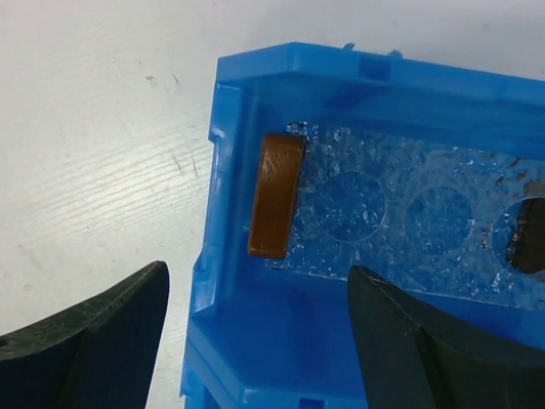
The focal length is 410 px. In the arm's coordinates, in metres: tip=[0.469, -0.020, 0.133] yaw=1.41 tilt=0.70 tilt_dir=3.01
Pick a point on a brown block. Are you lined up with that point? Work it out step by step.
Brown block: at (283, 151)
Where the gripper would land, going straight down: (259, 245)
Error right in the image ~ 0.010 m
Error up in the image ~ 0.044 m
Image right, in the arm's axes = (cos(yaw), sin(yaw)) = (cos(1.41), sin(1.41)) = (0.160, 0.987)
Image up, in the arm's axes = (-sin(yaw), cos(yaw)) = (-0.987, 0.160)
Move = error right * image right + error up * image up = 0.010 * (0.160, 0.987) + 0.044 * (-0.987, 0.160) = (-0.042, 0.017) m
Goal = tip + move = (0.469, -0.020) + (-0.042, 0.017) = (0.427, -0.003) m
Distance to move = sqrt((-0.042)**2 + 0.017**2) = 0.045 m
Lined up (within 0.02 m)? 0.045 >= 0.02, so no
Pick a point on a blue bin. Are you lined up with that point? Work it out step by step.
Blue bin: at (435, 149)
Where the gripper would land, going straight down: (259, 245)
Error right in the image ~ 0.086 m
Error up in the image ~ 0.046 m
Image right, in the arm's axes = (cos(yaw), sin(yaw)) = (cos(1.41), sin(1.41)) = (0.160, 0.987)
Image up, in the arm's axes = (-sin(yaw), cos(yaw)) = (-0.987, 0.160)
Move = error right * image right + error up * image up = 0.086 * (0.160, 0.987) + 0.046 * (-0.987, 0.160) = (-0.032, 0.092) m
Goal = tip + move = (0.469, -0.020) + (-0.032, 0.092) = (0.437, 0.072) m
Distance to move = sqrt((-0.032)**2 + 0.092**2) = 0.097 m
Lined up (within 0.02 m)? 0.097 >= 0.02, so no
